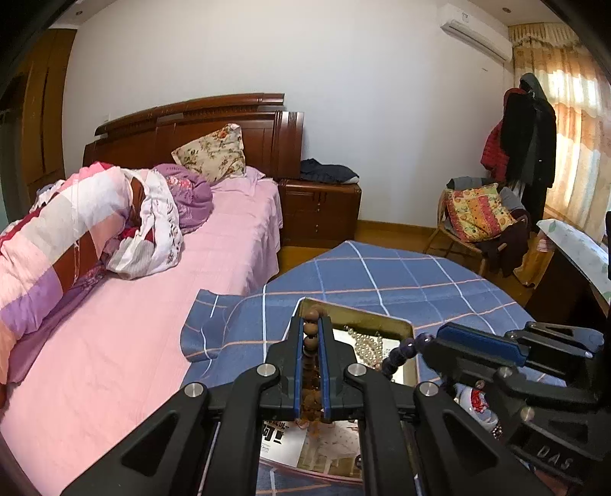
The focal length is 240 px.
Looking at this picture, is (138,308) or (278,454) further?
(138,308)

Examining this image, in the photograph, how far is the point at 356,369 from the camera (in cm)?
7.8

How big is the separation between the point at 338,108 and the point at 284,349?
1.837m

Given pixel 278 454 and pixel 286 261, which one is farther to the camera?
pixel 286 261

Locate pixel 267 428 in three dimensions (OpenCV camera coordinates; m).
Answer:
(-0.037, 0.154, 0.179)

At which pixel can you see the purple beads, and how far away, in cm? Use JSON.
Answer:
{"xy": [404, 350], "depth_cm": 12.6}

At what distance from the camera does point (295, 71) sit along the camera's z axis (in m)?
1.293

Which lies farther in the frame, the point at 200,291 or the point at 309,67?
the point at 309,67

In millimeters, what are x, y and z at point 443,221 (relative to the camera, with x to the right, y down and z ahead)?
(826, -261, 1251)

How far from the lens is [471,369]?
0.082 m

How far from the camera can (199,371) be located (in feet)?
1.156

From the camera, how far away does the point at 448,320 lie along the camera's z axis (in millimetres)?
326

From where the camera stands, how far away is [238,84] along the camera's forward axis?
1.307 m

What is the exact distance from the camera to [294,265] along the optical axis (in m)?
1.428

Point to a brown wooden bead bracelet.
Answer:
(310, 336)

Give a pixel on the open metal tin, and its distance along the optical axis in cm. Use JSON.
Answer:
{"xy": [362, 314], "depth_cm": 28.3}

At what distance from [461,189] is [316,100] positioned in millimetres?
1194

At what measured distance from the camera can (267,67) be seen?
1.253 m

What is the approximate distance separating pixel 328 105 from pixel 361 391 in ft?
6.056

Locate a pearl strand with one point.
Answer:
(366, 345)

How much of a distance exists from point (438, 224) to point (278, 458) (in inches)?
55.06
